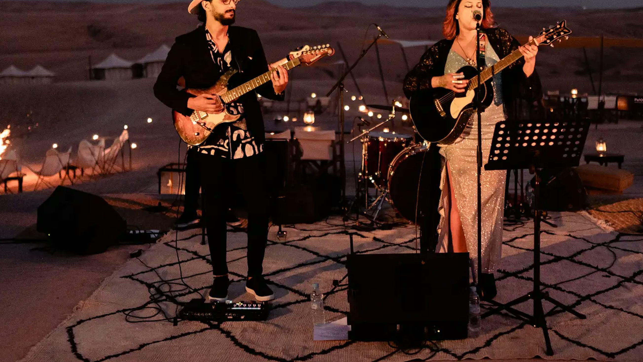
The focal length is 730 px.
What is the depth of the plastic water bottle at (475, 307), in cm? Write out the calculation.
Edges: (475, 285), (473, 337)
Real size ≈ 30.2 cm
Apparent size = sqrt((475 - 473)^2 + (337 - 285)^2) = 52 px
Depth = focal length * real size / apparent size = 730 * 30.2 / 52 = 424.0 cm
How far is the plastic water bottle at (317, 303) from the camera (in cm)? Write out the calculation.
Edges: (314, 282), (319, 324)
Real size ≈ 25.8 cm
Apparent size = sqrt((319 - 314)^2 + (324 - 282)^2) = 42 px
Depth = focal length * real size / apparent size = 730 * 25.8 / 42 = 448.4 cm
